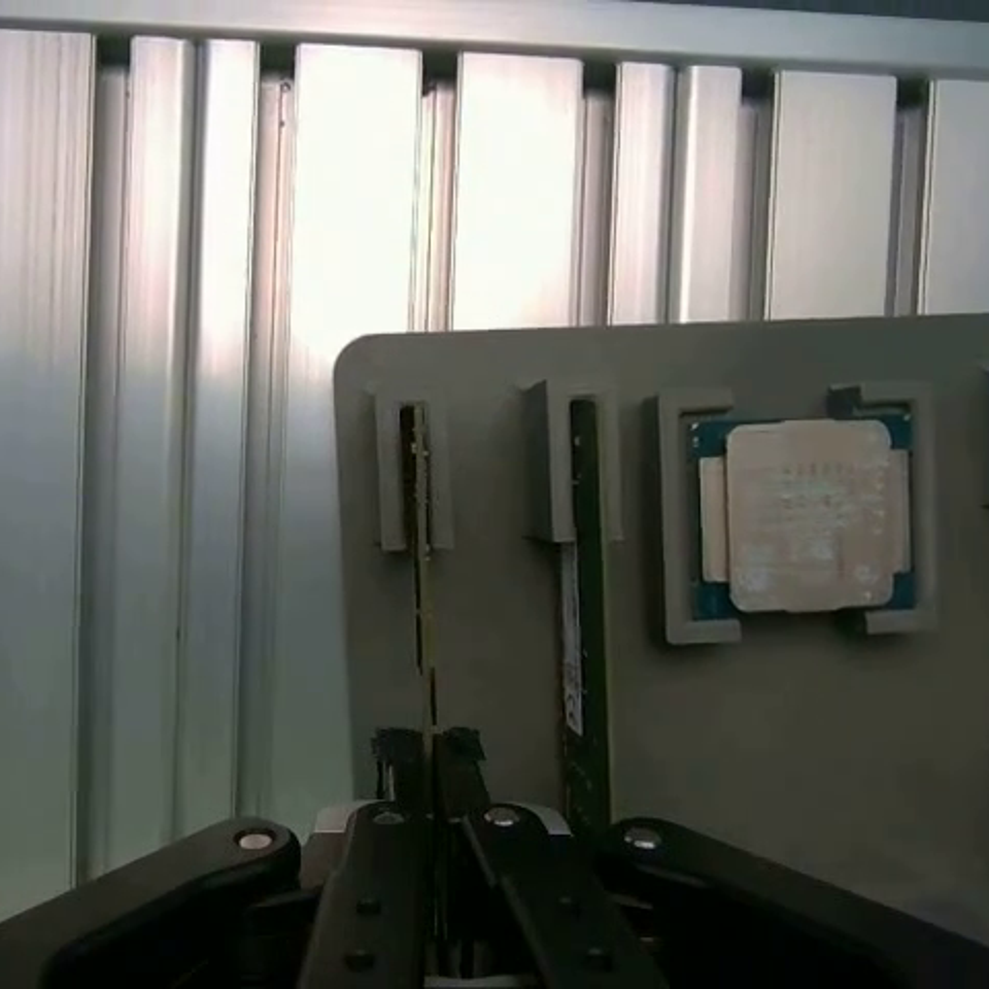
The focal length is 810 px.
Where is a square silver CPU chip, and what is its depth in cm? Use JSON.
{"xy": [812, 520], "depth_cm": 18.0}
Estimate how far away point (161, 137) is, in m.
0.20
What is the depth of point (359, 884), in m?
0.09
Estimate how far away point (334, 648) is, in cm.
19.8
